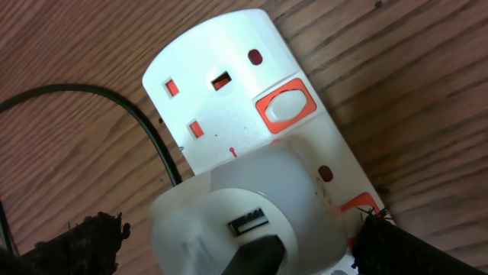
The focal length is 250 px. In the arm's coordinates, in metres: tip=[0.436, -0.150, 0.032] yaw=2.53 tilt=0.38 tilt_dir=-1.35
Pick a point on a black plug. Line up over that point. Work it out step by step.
Black plug: at (262, 250)
Spot straight below the gripper: (241, 227)
Offset right in the image: about 0.013 m
Offset up in the image: about 0.007 m, ignoring height (the point only appears below the landing spot because of the viewpoint)
Image right, in the arm's axes = (cos(yaw), sin(yaw)) = (cos(2.53), sin(2.53)) = (-0.819, 0.574)
Image up, in the arm's axes = (-sin(yaw), cos(yaw)) = (-0.574, -0.819)
Move = offset right * image right + offset up * image up = 0.013 * (-0.819, 0.574) + 0.007 * (-0.574, -0.819) = (-0.015, 0.002) m
Target = tip + move = (0.436, -0.150) + (-0.015, 0.002) = (0.421, -0.148) m
Distance to move = sqrt((-0.015)^2 + 0.002^2) = 0.015 m
Lined up before the move (within 0.02 m)? 0.015 < 0.02, so yes
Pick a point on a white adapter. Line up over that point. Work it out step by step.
White adapter: at (228, 199)
Spot straight below the gripper: (241, 227)
Offset right in the image: about 0.001 m
Offset up in the image: about 0.019 m
Image right, in the arm's axes = (cos(yaw), sin(yaw)) = (cos(2.53), sin(2.53)) = (-0.819, 0.574)
Image up, in the arm's axes = (-sin(yaw), cos(yaw)) = (-0.574, -0.819)
Move = offset right * image right + offset up * image up = 0.001 * (-0.819, 0.574) + 0.019 * (-0.574, -0.819) = (-0.012, -0.015) m
Target = tip + move = (0.436, -0.150) + (-0.012, -0.015) = (0.424, -0.165) m
Distance to move = sqrt((-0.012)^2 + (-0.015)^2) = 0.019 m
Lined up before the move (within 0.02 m)? 0.019 < 0.02, so yes
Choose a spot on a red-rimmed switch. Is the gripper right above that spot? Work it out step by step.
Red-rimmed switch: at (284, 107)
Spot straight below the gripper: (241, 227)
Offset right in the image: about 0.013 m
Offset up in the image: about 0.044 m
Image right, in the arm's axes = (cos(yaw), sin(yaw)) = (cos(2.53), sin(2.53)) = (-0.819, 0.574)
Image up, in the arm's axes = (-sin(yaw), cos(yaw)) = (-0.574, -0.819)
Move = offset right * image right + offset up * image up = 0.013 * (-0.819, 0.574) + 0.044 * (-0.574, -0.819) = (-0.036, -0.029) m
Target = tip + move = (0.436, -0.150) + (-0.036, -0.029) = (0.400, -0.179) m
Distance to move = sqrt((-0.036)^2 + (-0.029)^2) = 0.046 m
Lined up (within 0.02 m)? 0.046 >= 0.02, so no
